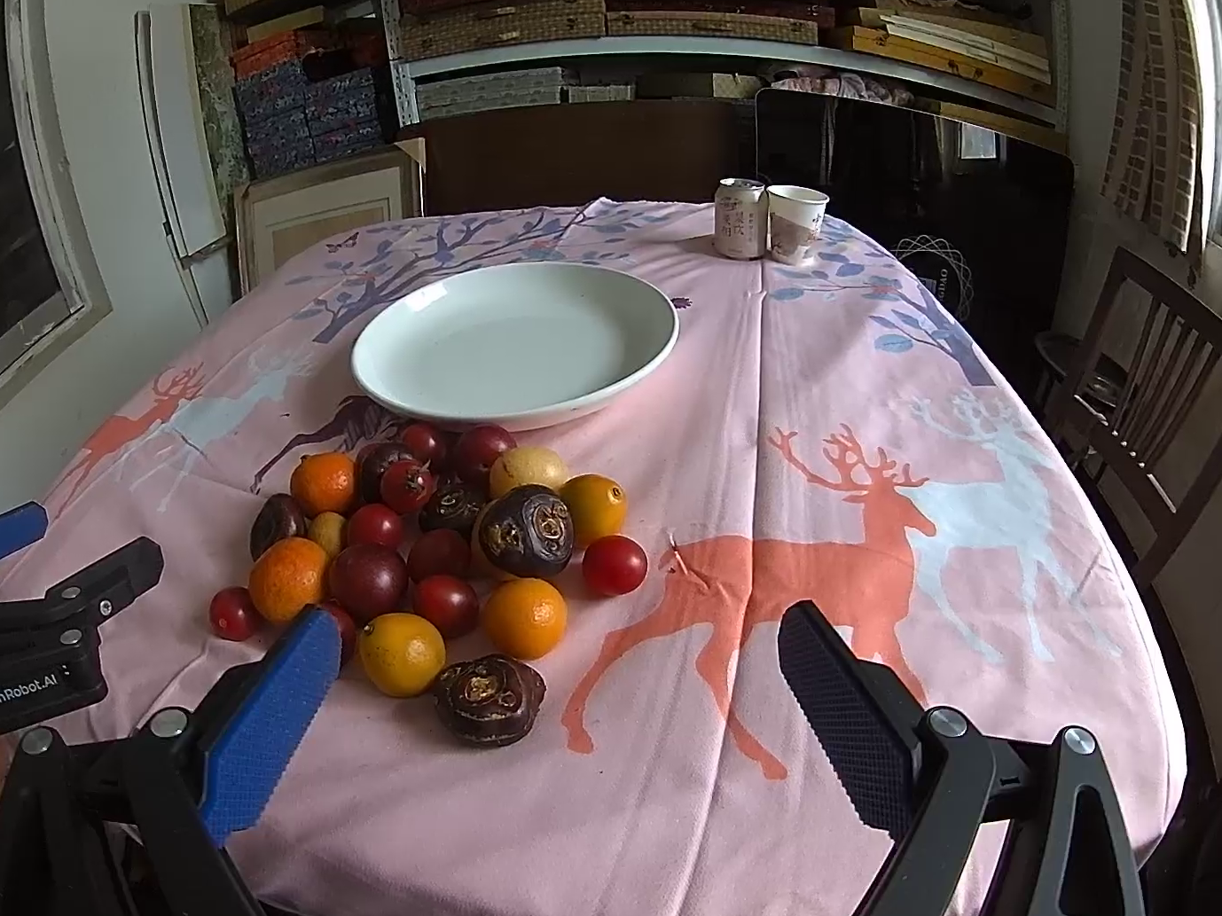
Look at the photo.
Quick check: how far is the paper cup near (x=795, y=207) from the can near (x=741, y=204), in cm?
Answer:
Around 6.3 cm
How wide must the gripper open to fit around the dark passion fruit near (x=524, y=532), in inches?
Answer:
Around 1.7 in
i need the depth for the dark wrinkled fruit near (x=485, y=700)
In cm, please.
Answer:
Around 19.5 cm
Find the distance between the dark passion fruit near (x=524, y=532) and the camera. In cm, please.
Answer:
Around 23.4 cm
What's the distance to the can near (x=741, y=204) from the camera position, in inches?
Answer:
Around 21.7 in
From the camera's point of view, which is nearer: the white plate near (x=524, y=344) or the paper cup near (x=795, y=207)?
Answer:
The white plate
